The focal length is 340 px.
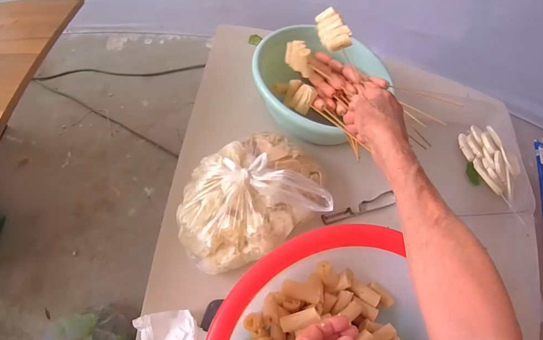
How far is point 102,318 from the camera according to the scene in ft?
1.968

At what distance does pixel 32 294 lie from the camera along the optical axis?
2.110 feet

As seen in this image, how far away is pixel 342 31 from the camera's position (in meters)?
0.476

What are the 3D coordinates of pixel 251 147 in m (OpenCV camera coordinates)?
(-0.029, -0.034, 0.506)

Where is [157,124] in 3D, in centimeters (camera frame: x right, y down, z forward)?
(-31.4, -13.1, 90.8)

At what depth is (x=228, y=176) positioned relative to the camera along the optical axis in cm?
45.5

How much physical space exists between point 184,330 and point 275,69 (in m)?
0.462

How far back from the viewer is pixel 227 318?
334 millimetres

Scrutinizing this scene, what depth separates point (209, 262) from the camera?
44.7 cm

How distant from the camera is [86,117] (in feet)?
2.916

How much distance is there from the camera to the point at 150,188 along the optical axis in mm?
813

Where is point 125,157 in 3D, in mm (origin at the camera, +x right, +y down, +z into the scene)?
(-390, -38, 851)

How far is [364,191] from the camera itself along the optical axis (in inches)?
21.86
